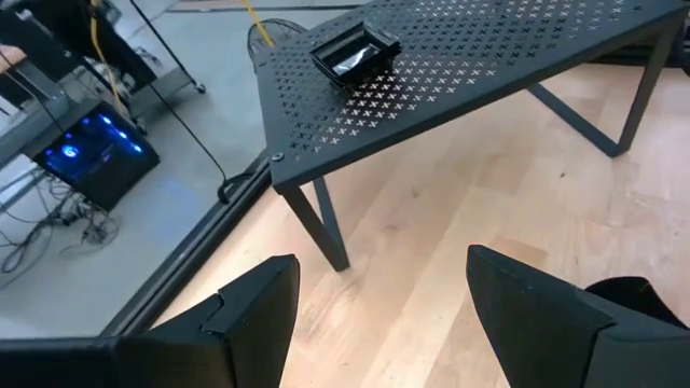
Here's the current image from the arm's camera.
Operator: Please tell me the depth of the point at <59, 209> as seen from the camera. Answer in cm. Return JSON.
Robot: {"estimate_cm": 224.8}
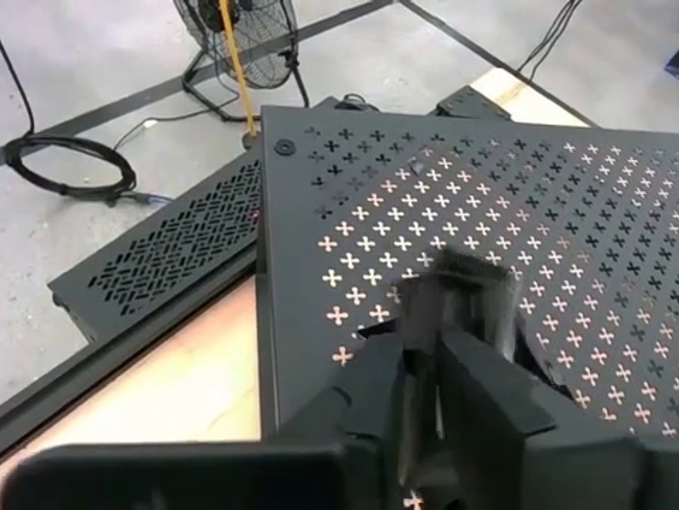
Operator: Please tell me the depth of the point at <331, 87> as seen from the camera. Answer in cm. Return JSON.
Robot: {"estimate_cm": 177.1}
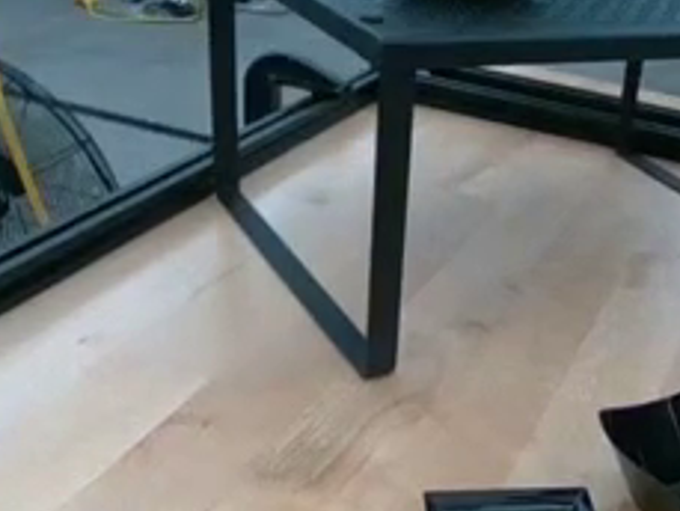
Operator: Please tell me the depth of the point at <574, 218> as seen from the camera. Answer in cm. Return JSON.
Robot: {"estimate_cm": 63.5}
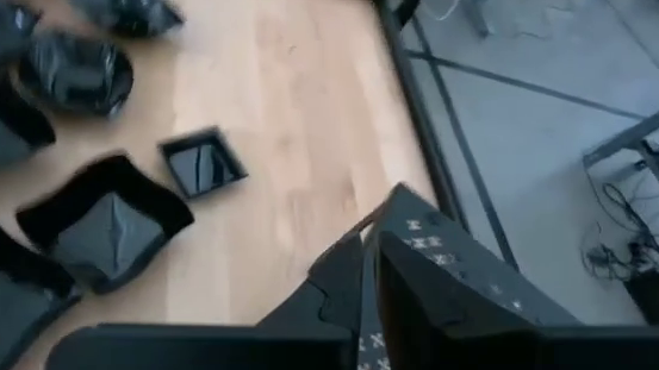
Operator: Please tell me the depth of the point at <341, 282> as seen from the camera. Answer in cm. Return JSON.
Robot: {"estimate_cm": 7.4}
